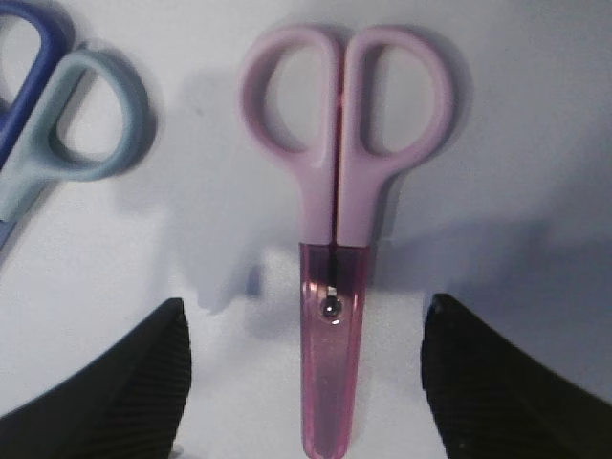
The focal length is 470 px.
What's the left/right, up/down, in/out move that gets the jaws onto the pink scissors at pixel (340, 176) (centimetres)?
Right: 1.0 cm; up: 3.2 cm; forward: 1.3 cm.
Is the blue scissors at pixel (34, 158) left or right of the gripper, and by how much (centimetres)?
Left: 7.0 cm.
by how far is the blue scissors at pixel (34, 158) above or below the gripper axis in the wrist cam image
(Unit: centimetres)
Up: 3.4 cm.
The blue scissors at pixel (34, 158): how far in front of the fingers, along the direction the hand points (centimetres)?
2.2 cm.
